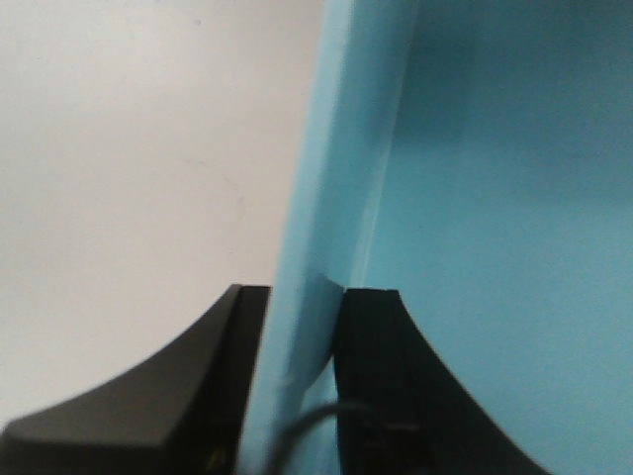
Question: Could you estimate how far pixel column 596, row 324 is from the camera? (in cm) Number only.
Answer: 17.6

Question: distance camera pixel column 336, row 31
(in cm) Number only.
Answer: 8.9

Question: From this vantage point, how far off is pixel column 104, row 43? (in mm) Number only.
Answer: 236

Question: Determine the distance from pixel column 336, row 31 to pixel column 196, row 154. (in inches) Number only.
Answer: 6.1

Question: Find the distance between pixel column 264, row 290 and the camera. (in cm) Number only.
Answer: 10.9

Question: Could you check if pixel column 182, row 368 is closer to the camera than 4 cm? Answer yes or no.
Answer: no

